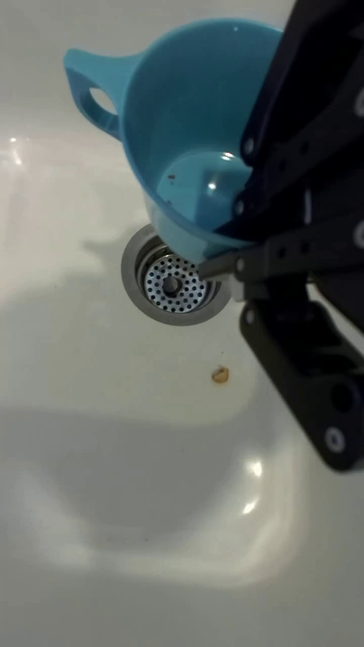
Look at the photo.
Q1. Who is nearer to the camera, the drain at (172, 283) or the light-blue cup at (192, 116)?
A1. light-blue cup

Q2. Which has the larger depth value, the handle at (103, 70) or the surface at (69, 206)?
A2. surface at (69, 206)

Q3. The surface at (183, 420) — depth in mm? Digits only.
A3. 321

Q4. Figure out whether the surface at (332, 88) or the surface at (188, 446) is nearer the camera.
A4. surface at (332, 88)

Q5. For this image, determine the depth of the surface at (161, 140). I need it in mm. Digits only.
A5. 180

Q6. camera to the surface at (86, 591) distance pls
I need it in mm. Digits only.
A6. 275

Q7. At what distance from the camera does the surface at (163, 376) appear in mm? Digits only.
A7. 330

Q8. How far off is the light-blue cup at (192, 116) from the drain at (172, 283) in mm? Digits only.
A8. 190

